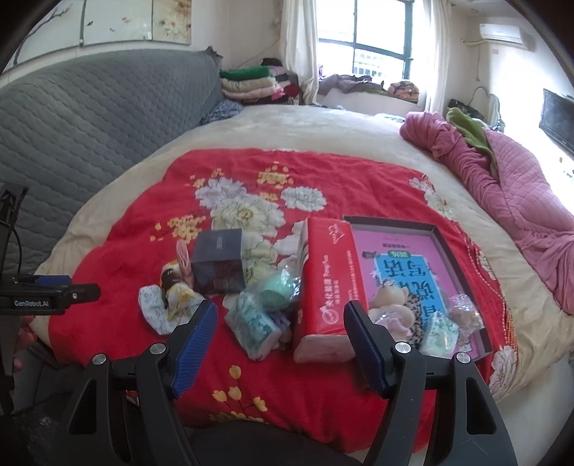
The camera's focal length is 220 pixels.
**From where this photo was taken, how far away is the surface at 440,130?**
Seen from the camera, the surface at 440,130 lies at a depth of 29.5 inches.

**Where in the image can you see the bed?**
323,122

**distance from camera to the red flowered blanket located at 150,222?**
The z-distance from the camera to the red flowered blanket located at 150,222 is 16.7 inches.

